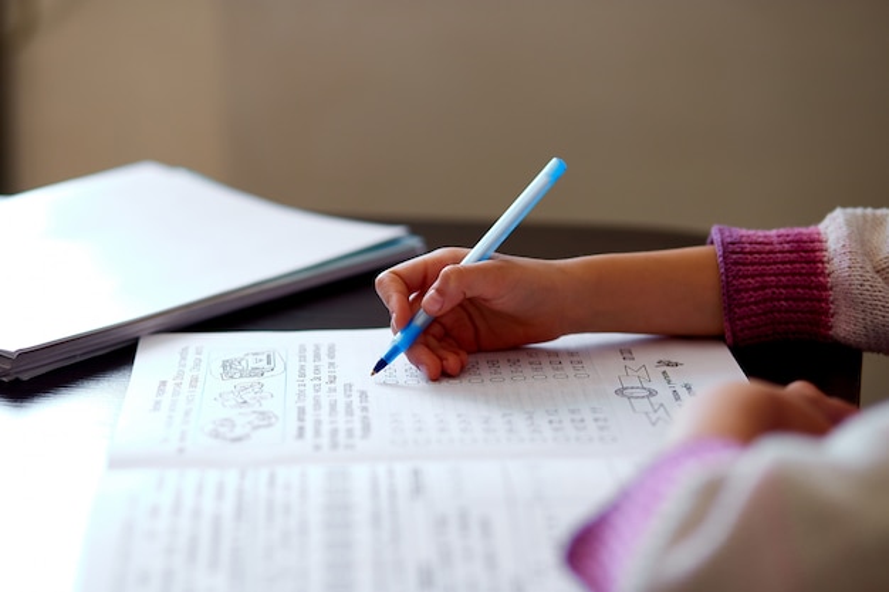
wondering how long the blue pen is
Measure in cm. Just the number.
13.5
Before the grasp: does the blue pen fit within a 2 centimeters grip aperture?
yes
